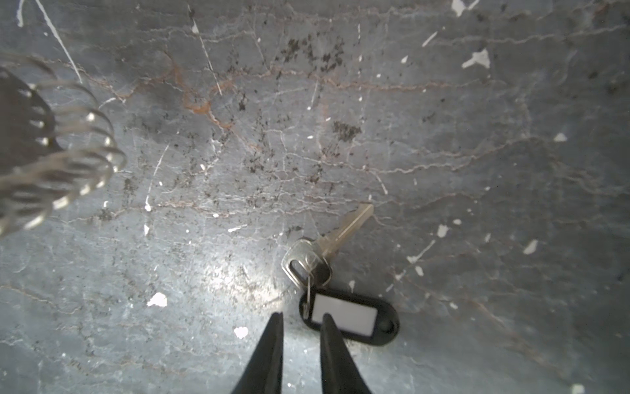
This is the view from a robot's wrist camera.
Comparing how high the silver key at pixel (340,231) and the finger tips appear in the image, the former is higher.
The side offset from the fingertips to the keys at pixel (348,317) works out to 2 centimeters right.
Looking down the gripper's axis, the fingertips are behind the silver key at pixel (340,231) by 3 centimeters.
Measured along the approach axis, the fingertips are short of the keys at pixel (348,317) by 1 centimeter.
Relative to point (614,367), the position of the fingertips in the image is higher.
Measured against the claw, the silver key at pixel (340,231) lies right.
